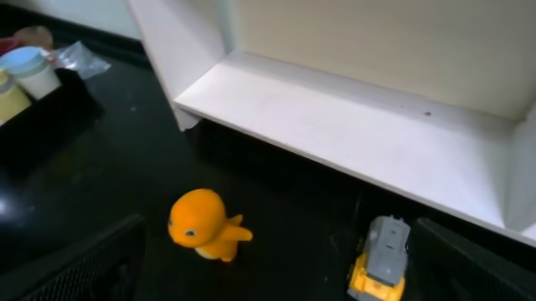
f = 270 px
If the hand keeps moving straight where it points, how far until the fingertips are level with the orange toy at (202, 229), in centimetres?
Looks like 15.6 centimetres.
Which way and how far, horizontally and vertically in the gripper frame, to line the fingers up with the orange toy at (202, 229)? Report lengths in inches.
Move 3.0 inches left and 5.5 inches down.
